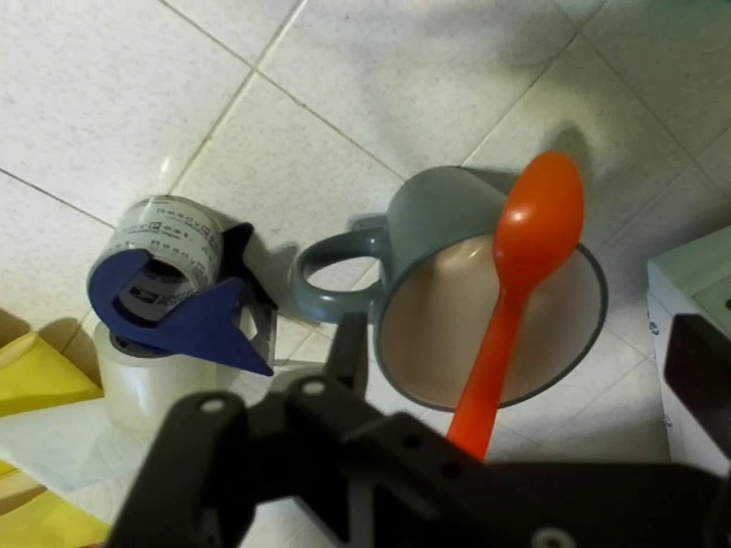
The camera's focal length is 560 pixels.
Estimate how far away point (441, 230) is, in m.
0.21
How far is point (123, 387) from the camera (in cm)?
27.2
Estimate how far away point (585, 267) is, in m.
0.22
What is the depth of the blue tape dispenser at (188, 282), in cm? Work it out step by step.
Actual size ≈ 7.0 cm
Endpoints: (174, 353), (204, 211)
Apparent size = √((204 − 174)² + (353 − 211)²) = 145 px
Depth = focal length × actual size / apparent size = 560 × 7.0 / 145 = 27.0 cm
